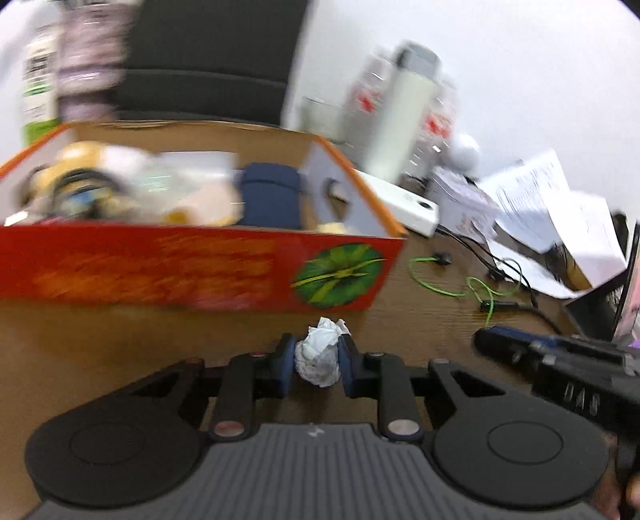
20 cm — is the spot at pixel [397, 157] closer than that to the camera? Reply YES or NO.
NO
At what distance from the camera does the spot at pixel [523, 173] appear?
52.4 cm
Tell me how far into the scene the spot at pixel [185, 85] sits, measured from the camera.
31.8 cm
Distance of the spot at pixel [483, 167] from the lens?
55.4 cm
